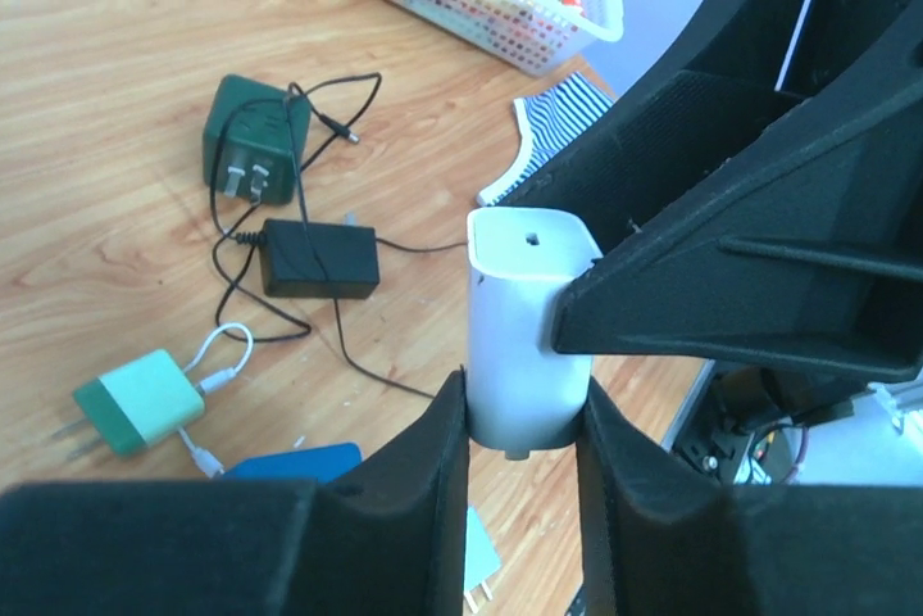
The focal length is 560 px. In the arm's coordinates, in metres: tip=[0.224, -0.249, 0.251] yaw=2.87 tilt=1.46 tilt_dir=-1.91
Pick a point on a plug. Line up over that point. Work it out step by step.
Plug: at (257, 176)
Where the gripper would land: (530, 382)
Error right in the picture ≈ -0.098 m
Error up in the picture ≈ 0.197 m
Picture right, in the arm's axes = (cos(yaw), sin(yaw)) = (cos(2.87), sin(2.87)) = (-0.963, 0.268)
Picture up, in the arm's axes = (-sin(yaw), cos(yaw)) = (-0.268, -0.963)
Move = error right × picture right + error up × picture up = -0.098 × (-0.963, 0.268) + 0.197 × (-0.268, -0.963) = (0.042, -0.216) m
New position = tip + move = (0.224, -0.249) + (0.042, -0.216) = (0.266, -0.465) m
Distance to move = √(0.042² + (-0.216)²) = 0.220 m
Lined up already (within 0.02 m)? 0.220 ≥ 0.02, so no
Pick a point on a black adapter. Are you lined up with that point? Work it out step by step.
Black adapter: at (344, 243)
Where the gripper would land: (530, 382)
Error right in the picture ≈ -0.035 m
Error up in the picture ≈ 0.176 m
Picture right, in the arm's axes = (cos(yaw), sin(yaw)) = (cos(2.87), sin(2.87)) = (-0.963, 0.268)
Picture up, in the arm's axes = (-sin(yaw), cos(yaw)) = (-0.268, -0.963)
Move = error right × picture right + error up × picture up = -0.035 × (-0.963, 0.268) + 0.176 × (-0.268, -0.963) = (-0.013, -0.179) m
New position = tip + move = (0.224, -0.249) + (-0.013, -0.179) = (0.211, -0.428) m
Distance to move = √((-0.013)² + (-0.179)²) = 0.179 m
Lined up (within 0.02 m)? 0.179 ≥ 0.02, so no
